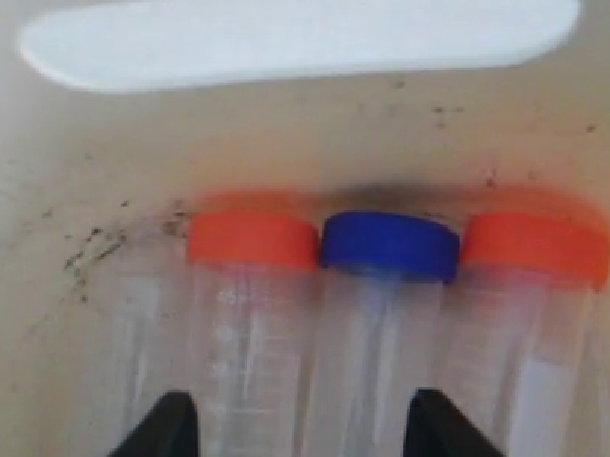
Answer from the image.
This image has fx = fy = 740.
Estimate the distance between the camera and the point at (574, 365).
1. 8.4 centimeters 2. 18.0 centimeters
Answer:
2
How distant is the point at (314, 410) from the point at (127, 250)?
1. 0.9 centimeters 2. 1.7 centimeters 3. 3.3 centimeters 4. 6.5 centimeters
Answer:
4
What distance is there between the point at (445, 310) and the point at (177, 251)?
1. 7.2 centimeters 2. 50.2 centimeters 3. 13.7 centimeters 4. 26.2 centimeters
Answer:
1
